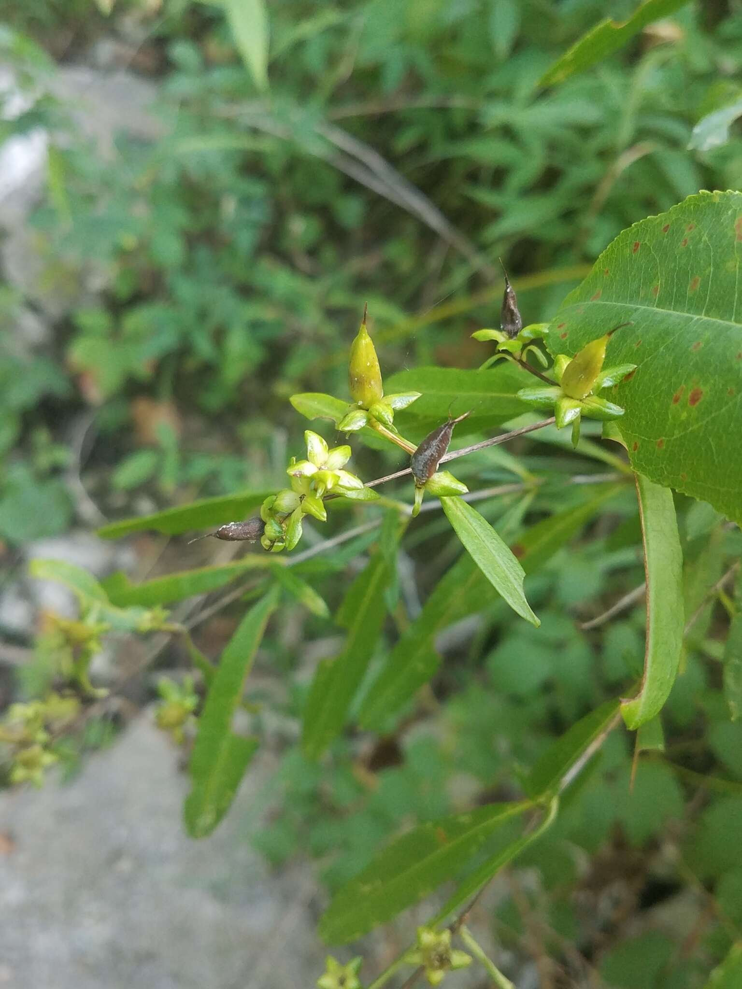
> How wide is the green seed capsule near (364, 370) from the gripper's point of view?
0.5 cm.
> How far does the green seed capsule near (364, 370) extend at its longest?
1.5 cm.
> Measure the brown dried seed capsule near (236, 531) for me, longest side.
1.2 cm.
